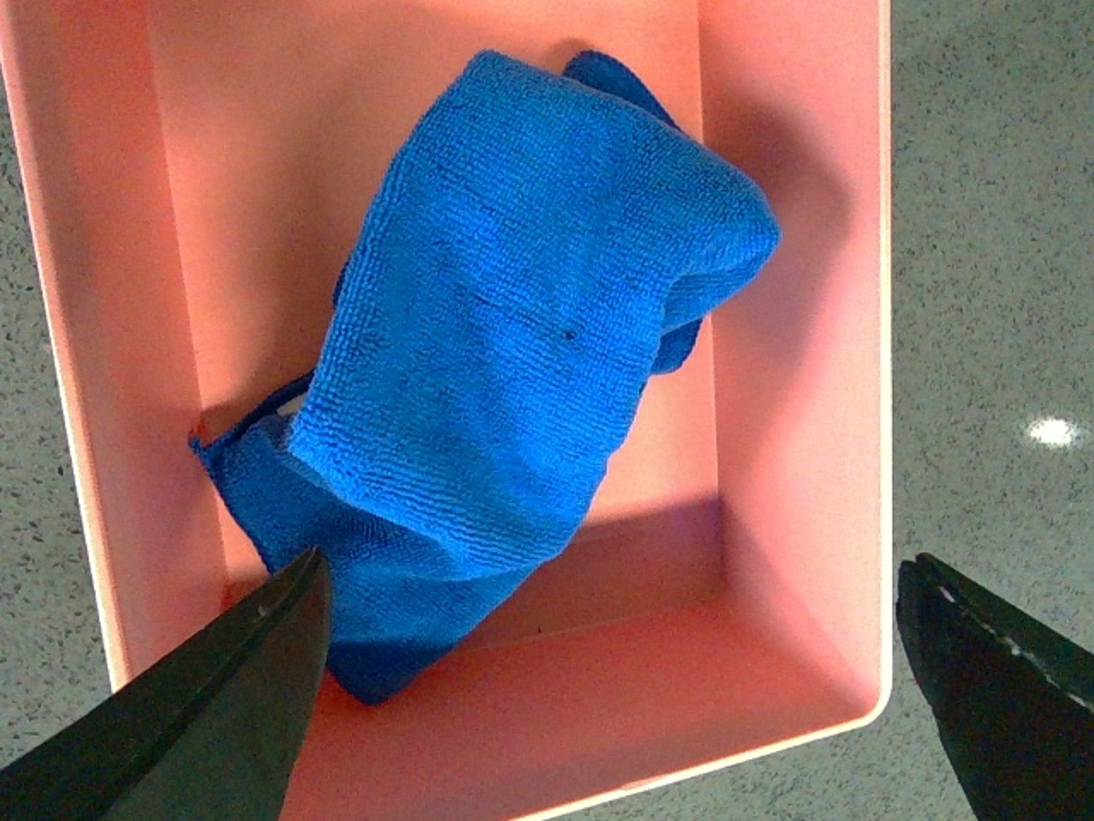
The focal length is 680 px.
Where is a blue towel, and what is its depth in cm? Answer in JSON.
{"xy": [513, 375], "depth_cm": 20.7}
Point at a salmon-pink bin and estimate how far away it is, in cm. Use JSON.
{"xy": [804, 375], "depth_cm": 25.8}
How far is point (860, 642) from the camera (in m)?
0.247
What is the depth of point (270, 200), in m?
0.253
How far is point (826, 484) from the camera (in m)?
0.255
